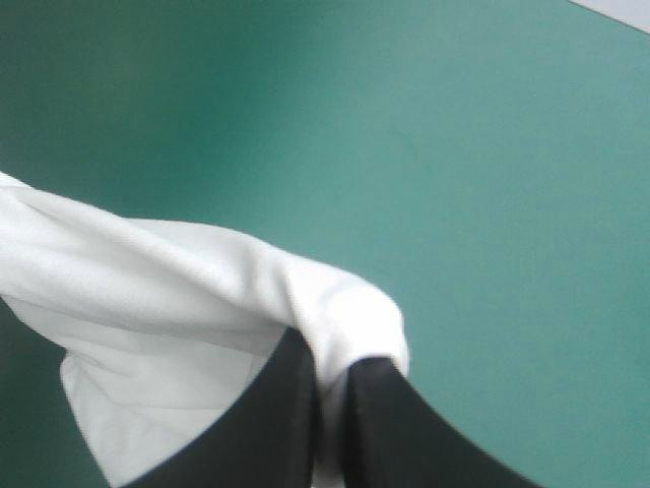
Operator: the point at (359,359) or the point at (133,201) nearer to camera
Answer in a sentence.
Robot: Looking at the point at (359,359) and the point at (133,201), the camera sits closer to the point at (359,359).
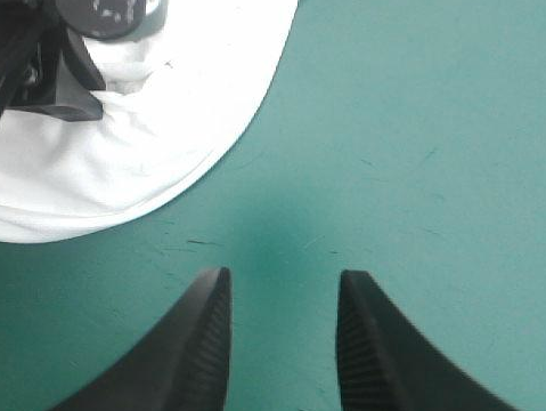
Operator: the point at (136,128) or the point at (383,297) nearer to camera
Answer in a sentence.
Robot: Looking at the point at (136,128) and the point at (383,297), the camera sits closer to the point at (383,297).
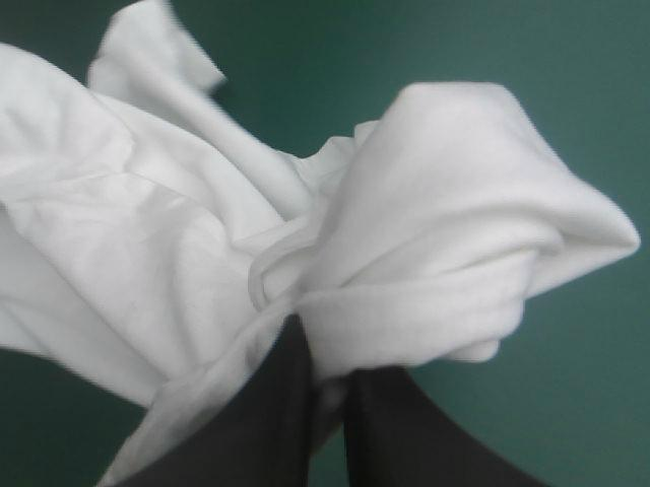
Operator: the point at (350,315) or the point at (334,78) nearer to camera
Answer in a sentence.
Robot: Looking at the point at (350,315) and the point at (334,78), the camera sits closer to the point at (350,315).
